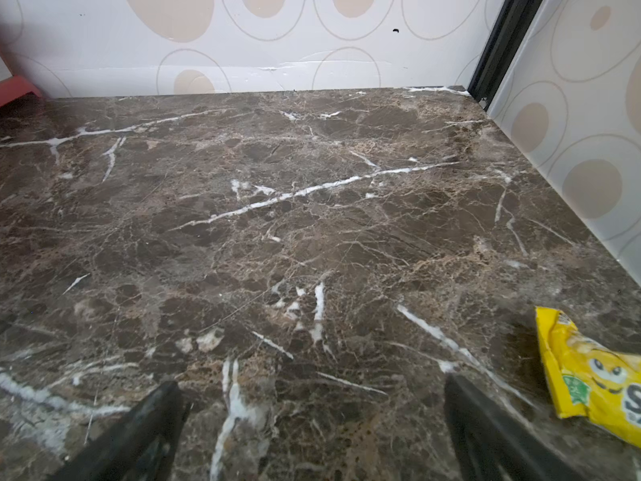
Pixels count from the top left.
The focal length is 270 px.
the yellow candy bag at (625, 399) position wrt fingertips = Right: 5.9 inches, down: 1.4 inches and forward: 0.9 inches
